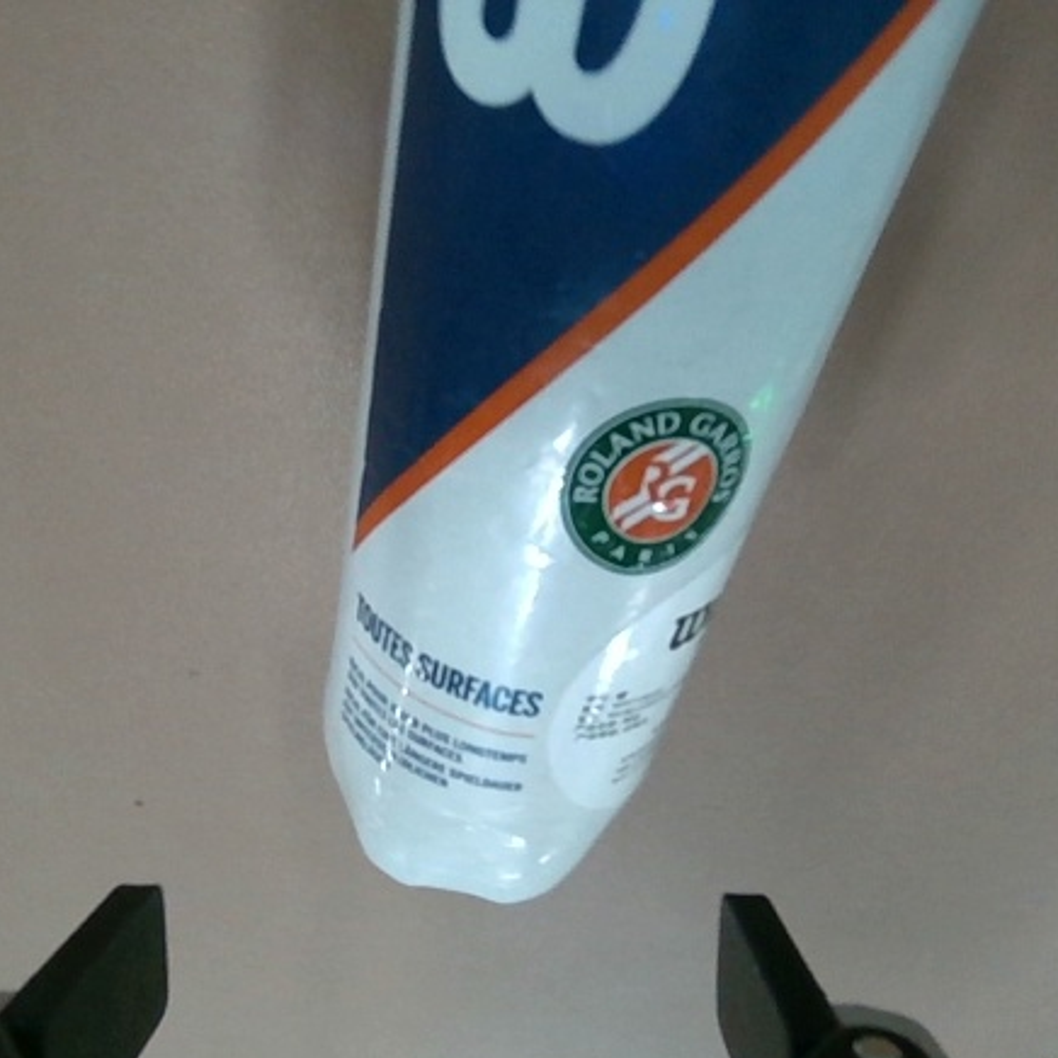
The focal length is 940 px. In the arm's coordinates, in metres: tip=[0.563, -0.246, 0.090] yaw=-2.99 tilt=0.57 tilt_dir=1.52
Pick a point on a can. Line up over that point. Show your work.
Can: pixel (636, 192)
Where the gripper would land: (465, 826)
Offset right in the image ≈ 0.025 m
Offset up in the image ≈ 0.120 m
Image right, in the arm's axes = (cos(yaw), sin(yaw)) = (cos(-2.99), sin(-2.99)) = (-0.989, -0.151)
Image up, in the arm's axes = (-sin(yaw), cos(yaw)) = (0.151, -0.989)
Move = offset right * image right + offset up * image up = 0.025 * (-0.989, -0.151) + 0.120 * (0.151, -0.989) = (-0.007, -0.122) m
Goal = tip + move = (0.563, -0.246) + (-0.007, -0.122) = (0.556, -0.368) m
Length of the move = sqrt((-0.007)^2 + (-0.122)^2) = 0.122 m
Lined up before moving (within 0.02 m)? 0.122 >= 0.02, so no
